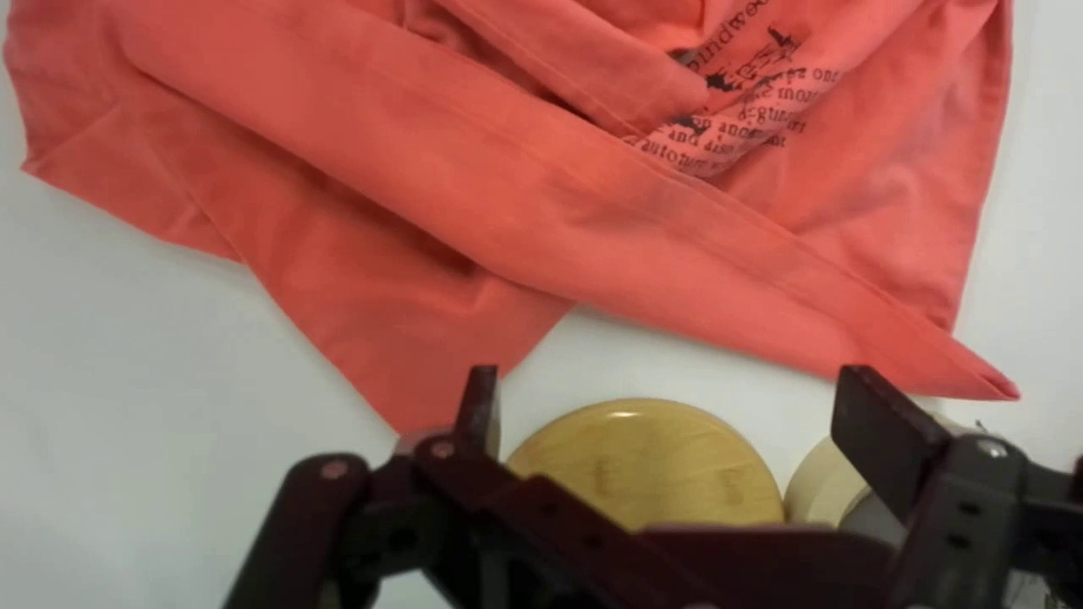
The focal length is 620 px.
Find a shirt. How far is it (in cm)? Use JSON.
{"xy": [440, 178], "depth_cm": 24.8}
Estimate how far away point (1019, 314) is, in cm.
31.7
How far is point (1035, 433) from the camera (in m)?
0.34
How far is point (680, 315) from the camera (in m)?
0.28
